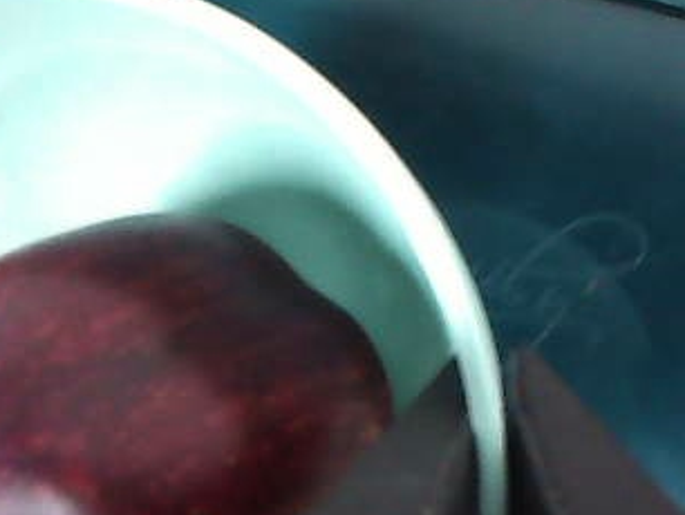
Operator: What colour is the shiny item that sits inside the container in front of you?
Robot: Dark red
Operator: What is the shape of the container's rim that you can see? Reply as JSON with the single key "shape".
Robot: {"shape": "curved"}
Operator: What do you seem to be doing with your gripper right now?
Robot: I seem to be grasping a container by its rim, with one finger on each side.
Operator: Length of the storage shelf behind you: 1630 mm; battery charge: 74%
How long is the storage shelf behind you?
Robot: 1630 mm
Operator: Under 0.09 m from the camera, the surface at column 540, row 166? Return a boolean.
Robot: false
